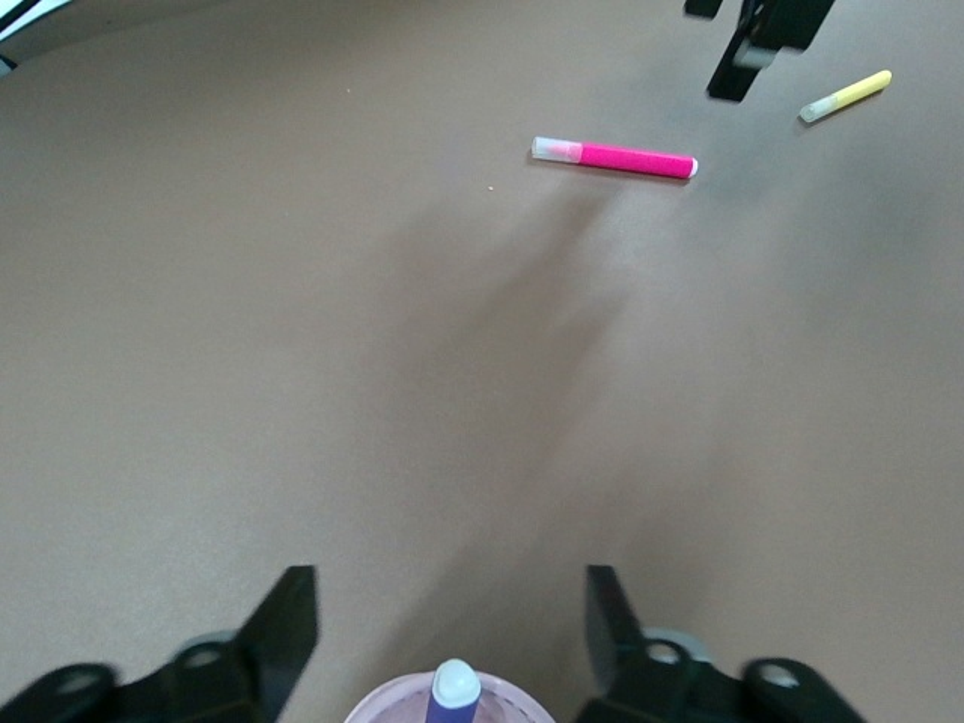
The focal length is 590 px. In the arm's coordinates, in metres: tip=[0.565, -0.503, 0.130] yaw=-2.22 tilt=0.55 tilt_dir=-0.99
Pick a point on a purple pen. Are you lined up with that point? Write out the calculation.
Purple pen: at (457, 686)
Going straight down, the gripper lands at: (412, 607)
Offset right in the picture ≈ 0.007 m
Offset up in the picture ≈ -0.027 m
Picture right, in the arm's axes = (cos(yaw), sin(yaw)) = (cos(-2.22), sin(-2.22)) = (-0.605, -0.797)
Picture up, in the arm's axes = (-sin(yaw), cos(yaw)) = (0.797, -0.605)
Move = offset right × picture right + offset up × picture up = 0.007 × (-0.605, -0.797) + (-0.027) × (0.797, -0.605) = (-0.026, 0.011) m
Target = tip + move = (0.565, -0.503) + (-0.026, 0.011) = (0.539, -0.492) m
Distance to move = √((-0.026)² + 0.011²) = 0.028 m
Lined up (within 0.02 m)? 0.028 ≥ 0.02, so no
